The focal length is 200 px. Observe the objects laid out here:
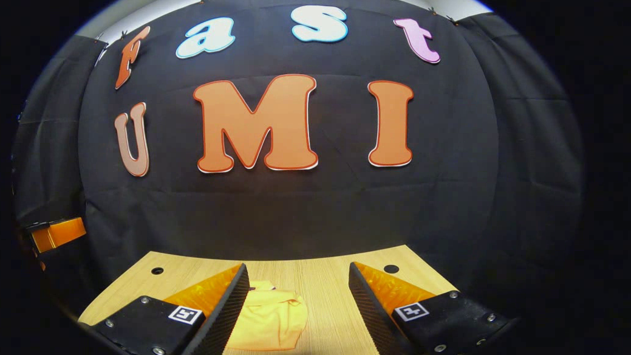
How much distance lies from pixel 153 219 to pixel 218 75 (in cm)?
61.1

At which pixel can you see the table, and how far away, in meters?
[329,286], 0.470 meters

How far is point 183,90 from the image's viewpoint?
1.414ft

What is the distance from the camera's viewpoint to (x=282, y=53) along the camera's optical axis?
45.1cm

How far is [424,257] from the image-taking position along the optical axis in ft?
2.311

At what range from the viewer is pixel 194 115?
46.0 cm

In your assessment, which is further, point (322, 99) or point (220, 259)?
point (220, 259)

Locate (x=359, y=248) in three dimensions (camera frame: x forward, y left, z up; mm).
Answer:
(658, -165, -290)

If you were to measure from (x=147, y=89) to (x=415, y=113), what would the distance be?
2.908ft

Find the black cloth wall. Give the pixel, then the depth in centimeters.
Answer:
(293, 201), 57.5 centimeters

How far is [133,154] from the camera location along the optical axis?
459 mm

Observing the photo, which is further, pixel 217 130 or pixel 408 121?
pixel 408 121

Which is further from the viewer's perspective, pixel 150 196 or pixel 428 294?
pixel 150 196

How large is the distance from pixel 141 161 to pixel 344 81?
0.722 metres

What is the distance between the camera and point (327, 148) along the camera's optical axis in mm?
542

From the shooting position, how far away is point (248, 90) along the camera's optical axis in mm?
467

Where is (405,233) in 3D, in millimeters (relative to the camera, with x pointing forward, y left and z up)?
(668, -355, -240)

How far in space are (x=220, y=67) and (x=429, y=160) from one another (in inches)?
29.18

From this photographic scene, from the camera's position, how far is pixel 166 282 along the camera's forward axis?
0.397m
